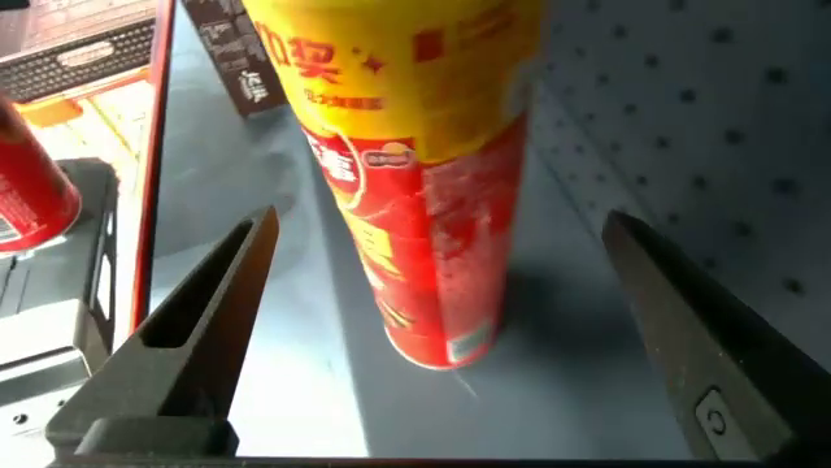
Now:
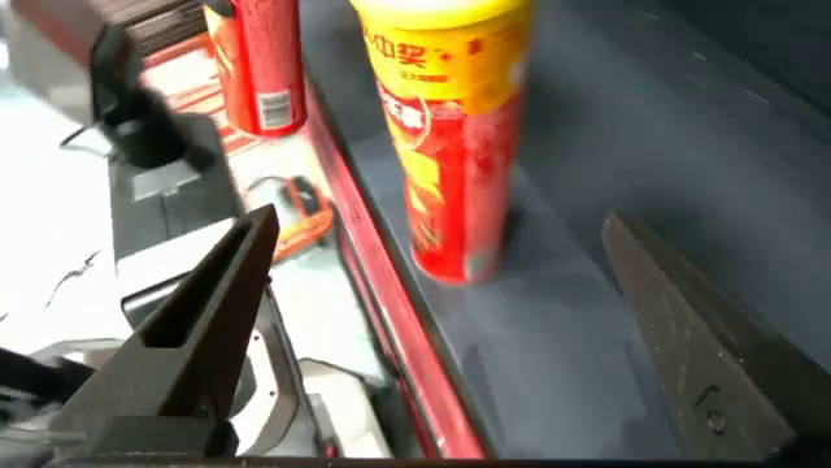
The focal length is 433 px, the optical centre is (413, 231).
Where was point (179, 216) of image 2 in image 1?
[21, 289]
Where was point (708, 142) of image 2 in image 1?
[610, 341]
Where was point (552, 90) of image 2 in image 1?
hidden
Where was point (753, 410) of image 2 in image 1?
on the gripper
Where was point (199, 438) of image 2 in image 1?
on the gripper
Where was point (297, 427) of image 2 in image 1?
out of view
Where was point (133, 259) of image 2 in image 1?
out of view
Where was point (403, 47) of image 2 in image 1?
moved
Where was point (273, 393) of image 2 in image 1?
out of view
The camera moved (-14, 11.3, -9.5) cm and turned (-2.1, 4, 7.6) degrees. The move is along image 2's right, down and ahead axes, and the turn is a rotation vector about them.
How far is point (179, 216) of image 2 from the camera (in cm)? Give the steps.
Match in image 1: (21, 289)
Lens distortion: small
Without the rotation = (21, 289) rotated by (2.1, -4, -7.6) degrees = (-24, 333)
Parallax in x = -24 − 179 = -203 px
Pixels from centre = -24 − 413 = -437 px
Depth = (focal length × move right − pixels from centre × move ahead) ÷ parallax = (433 × (-14) − (-437) × (-9.5)) ÷ (-203) = (-6062 − 4151.5) ÷ (-203) = -10213.5 ÷ (-203) = 50.3 cm
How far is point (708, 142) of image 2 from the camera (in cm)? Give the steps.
Match in image 1: (610, 341)
Lens distortion: small
Without the rotation = (610, 341) rotated by (2.1, -4, -7.6) degrees = (585, 297)
Parallax in y = 297 − 142 = 155 px
Pixels from centre = 297 − 231 = 66 px
Depth = (focal length × move down − pixels from centre × move ahead) ÷ parallax = (433 × 11.3 − 66 × (-9.5)) ÷ 155 = (4892.9 − (-627)) ÷ 155 = 5519.9 ÷ 155 = 35.6 cm
